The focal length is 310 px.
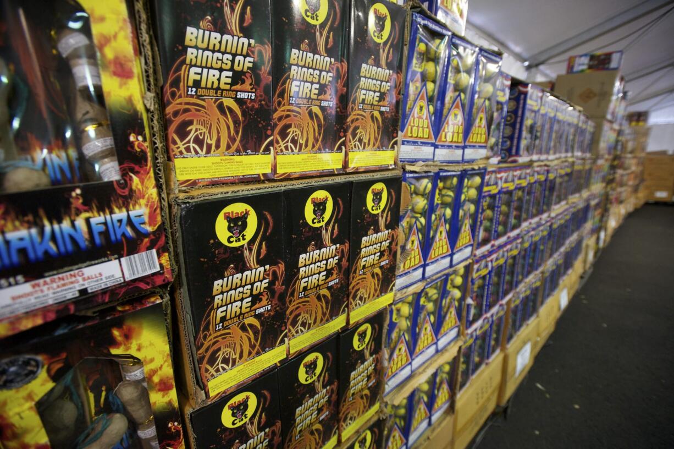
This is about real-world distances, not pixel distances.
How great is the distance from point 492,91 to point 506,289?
134 centimetres

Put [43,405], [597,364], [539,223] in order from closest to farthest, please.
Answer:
[43,405], [539,223], [597,364]

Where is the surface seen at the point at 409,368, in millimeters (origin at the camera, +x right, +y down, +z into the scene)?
(319, 634, 1346)

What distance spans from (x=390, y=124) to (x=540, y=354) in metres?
3.23

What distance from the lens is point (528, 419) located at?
230cm

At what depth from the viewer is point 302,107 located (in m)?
0.69

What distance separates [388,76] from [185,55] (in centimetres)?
58

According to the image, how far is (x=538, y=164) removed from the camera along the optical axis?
7.03 ft

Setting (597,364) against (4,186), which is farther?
(597,364)

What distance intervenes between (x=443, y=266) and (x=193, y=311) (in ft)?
3.56

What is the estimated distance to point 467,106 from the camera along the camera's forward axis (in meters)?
1.28

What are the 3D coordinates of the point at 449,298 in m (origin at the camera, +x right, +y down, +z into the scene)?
(0.55, 0.36, 1.50)

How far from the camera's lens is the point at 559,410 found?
2389 mm

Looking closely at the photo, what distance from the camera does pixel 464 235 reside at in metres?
1.47

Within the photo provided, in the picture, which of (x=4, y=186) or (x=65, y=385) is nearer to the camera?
(x=4, y=186)

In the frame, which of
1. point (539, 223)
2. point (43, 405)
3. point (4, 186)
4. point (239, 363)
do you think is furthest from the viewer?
point (539, 223)

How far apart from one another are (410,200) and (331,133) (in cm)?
44

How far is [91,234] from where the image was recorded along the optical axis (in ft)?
1.46

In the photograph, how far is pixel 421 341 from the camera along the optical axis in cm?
139

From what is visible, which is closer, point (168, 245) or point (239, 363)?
point (168, 245)

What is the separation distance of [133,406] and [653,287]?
250 inches

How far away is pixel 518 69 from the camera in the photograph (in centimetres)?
582

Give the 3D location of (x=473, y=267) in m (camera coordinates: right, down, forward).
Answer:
(0.70, 0.22, 1.58)
